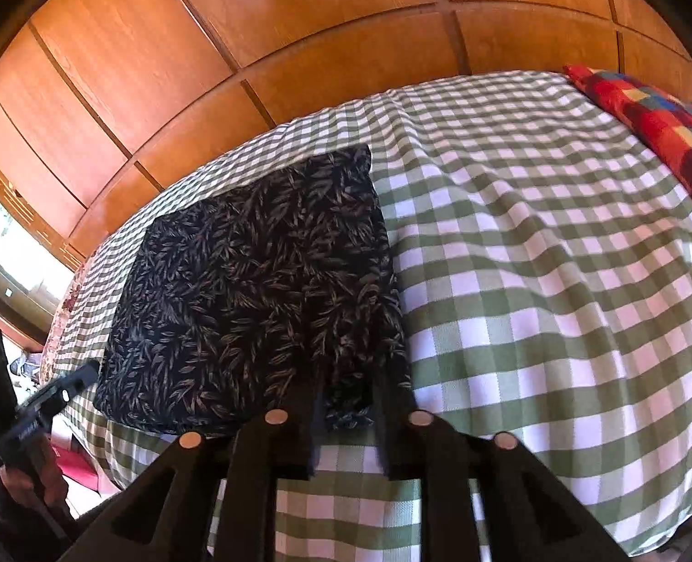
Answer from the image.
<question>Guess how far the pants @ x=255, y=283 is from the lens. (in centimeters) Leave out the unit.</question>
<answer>16.5</answer>
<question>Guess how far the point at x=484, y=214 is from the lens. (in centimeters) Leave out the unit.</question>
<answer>17.9</answer>
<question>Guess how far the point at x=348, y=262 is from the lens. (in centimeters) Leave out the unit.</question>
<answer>14.6</answer>
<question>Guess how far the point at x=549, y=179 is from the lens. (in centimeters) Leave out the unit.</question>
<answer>17.8</answer>
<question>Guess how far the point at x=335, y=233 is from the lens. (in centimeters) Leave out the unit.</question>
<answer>15.9</answer>
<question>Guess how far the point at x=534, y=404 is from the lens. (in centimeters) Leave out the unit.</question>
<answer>10.1</answer>
